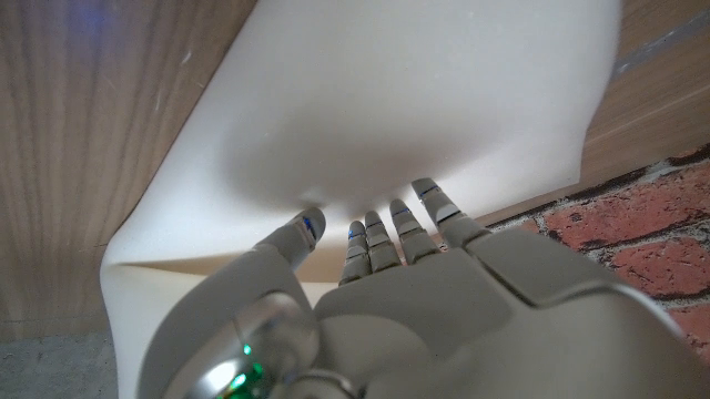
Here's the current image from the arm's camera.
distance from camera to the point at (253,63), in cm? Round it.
10 cm

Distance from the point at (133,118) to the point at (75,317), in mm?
491 mm

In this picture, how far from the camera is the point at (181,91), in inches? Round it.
4 in

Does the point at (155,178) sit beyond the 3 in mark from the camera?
Yes

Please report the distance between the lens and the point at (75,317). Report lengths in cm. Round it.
40 cm

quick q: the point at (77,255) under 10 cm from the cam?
No

